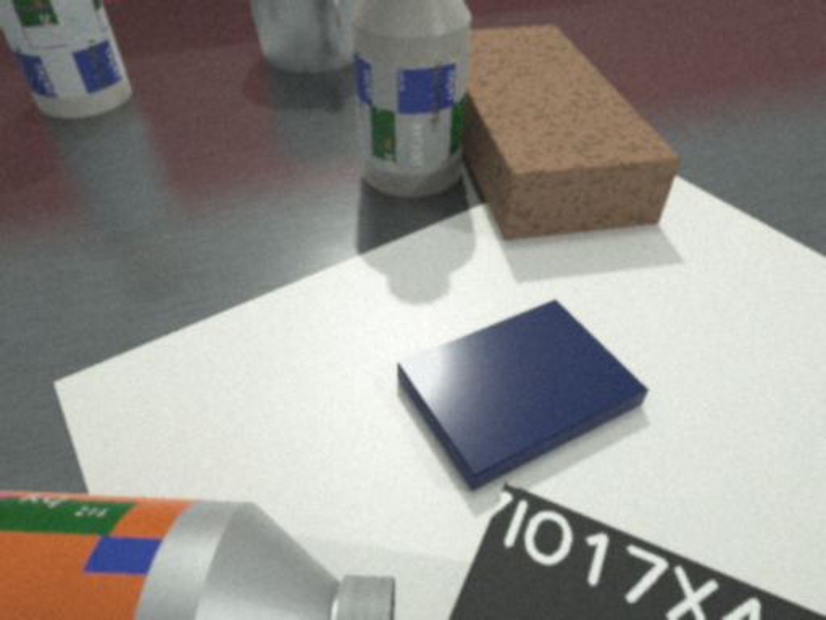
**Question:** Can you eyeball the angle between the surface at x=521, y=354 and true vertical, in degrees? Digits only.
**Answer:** 90

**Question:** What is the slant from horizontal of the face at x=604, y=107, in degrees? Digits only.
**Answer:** 0

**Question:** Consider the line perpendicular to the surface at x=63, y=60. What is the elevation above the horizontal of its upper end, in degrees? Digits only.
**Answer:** 0

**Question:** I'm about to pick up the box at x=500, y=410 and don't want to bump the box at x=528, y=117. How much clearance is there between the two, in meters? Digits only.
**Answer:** 0.058

